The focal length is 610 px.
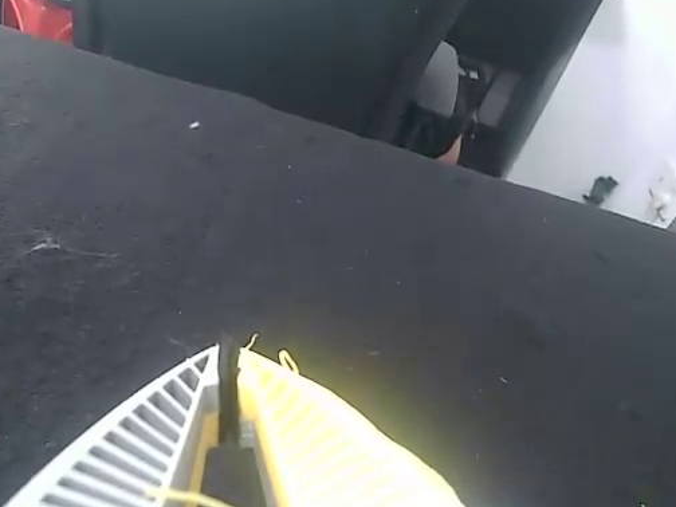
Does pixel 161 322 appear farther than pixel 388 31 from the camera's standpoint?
No

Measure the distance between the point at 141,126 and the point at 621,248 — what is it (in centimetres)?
36.3

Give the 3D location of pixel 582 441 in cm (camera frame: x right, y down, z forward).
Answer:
(11.9, 9.2, 30.6)

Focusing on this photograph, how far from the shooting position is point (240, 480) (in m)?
0.243

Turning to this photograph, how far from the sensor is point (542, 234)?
449 millimetres

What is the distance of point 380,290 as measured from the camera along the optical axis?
35.4 cm

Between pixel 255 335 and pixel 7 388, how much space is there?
11.4 cm

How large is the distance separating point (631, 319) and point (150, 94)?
381mm

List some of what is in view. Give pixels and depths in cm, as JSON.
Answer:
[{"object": "black table", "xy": [417, 285], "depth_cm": 36.6}]

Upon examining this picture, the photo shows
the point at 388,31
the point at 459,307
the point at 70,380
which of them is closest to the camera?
the point at 70,380

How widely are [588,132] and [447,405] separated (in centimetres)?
169.3

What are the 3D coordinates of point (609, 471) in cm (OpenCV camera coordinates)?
(12.6, 10.2, 29.3)

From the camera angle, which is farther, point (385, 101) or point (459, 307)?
point (385, 101)

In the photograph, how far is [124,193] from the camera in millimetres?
373

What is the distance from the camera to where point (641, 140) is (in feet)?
5.505

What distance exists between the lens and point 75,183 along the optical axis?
0.370 m

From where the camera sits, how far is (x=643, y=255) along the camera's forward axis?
18.27 inches

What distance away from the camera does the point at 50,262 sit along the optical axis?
1.025 feet
